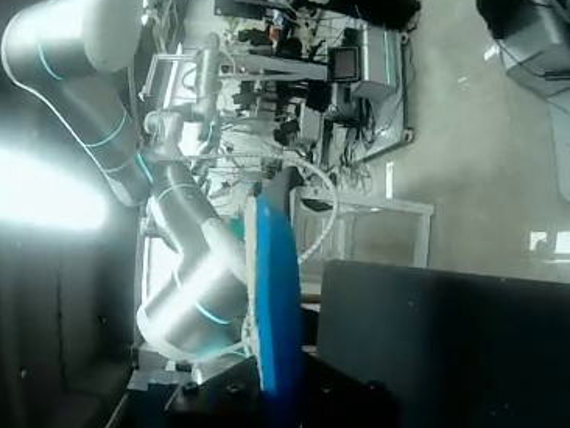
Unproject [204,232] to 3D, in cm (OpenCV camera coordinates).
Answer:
(-9.6, 2.2, 38.6)

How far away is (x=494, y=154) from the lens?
1034 mm

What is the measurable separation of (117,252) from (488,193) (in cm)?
444.2

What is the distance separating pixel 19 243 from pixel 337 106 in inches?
105.07

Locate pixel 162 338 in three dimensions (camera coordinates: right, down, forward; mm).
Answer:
(-146, 148, 354)

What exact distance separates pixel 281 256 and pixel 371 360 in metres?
0.455

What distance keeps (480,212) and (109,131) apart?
120.0cm

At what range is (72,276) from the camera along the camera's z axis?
9.633 feet

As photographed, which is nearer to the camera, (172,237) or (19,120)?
(172,237)

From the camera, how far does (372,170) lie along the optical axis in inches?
82.07

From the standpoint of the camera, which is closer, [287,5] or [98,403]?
[287,5]

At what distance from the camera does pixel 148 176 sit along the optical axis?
18.78 inches

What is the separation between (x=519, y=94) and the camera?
891 millimetres

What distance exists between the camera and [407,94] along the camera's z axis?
5.567ft

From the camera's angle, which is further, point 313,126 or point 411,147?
point 313,126

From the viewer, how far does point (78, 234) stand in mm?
3100

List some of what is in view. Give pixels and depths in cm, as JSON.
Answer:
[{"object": "insole", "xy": [276, 355], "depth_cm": 8.2}]

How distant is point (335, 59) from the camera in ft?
5.745
